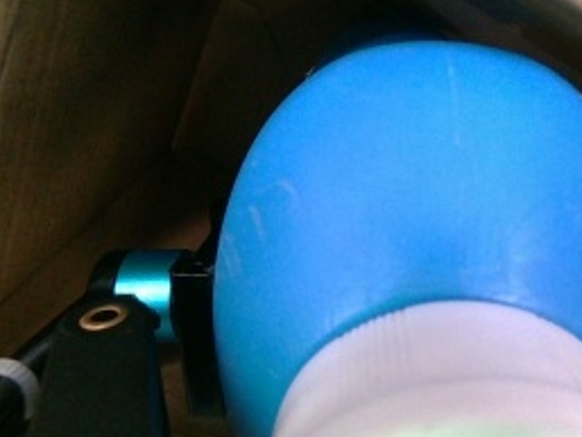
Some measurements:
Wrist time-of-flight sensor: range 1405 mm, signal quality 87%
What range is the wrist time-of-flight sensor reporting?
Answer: The wrist time-of-flight sensor reports a range of 1405 mm.
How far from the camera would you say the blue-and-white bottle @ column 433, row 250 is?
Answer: 6.9 centimeters.
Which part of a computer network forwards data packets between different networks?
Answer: A router
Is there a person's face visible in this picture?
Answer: No, there isn't.
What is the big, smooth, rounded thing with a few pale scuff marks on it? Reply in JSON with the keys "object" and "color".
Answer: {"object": "bottle", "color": "blue"}
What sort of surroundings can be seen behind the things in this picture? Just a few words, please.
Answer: Dark, brownish surfaces
